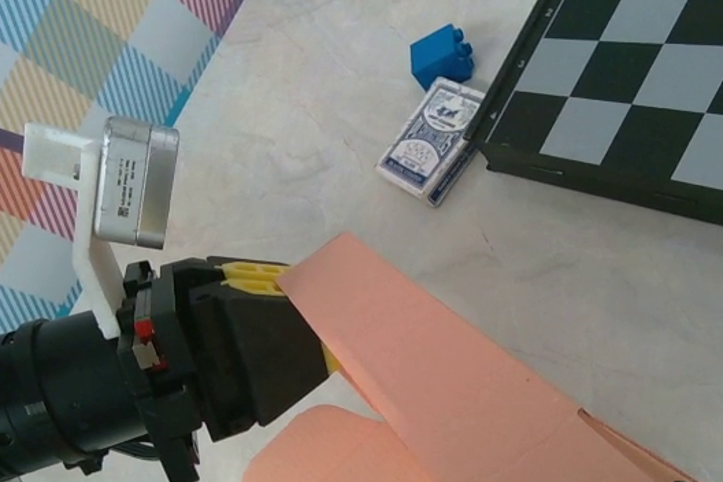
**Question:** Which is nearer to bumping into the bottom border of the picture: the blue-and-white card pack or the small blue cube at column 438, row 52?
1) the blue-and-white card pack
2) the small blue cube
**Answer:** 1

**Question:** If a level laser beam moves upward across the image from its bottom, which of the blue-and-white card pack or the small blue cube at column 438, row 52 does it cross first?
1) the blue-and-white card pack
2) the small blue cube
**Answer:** 1

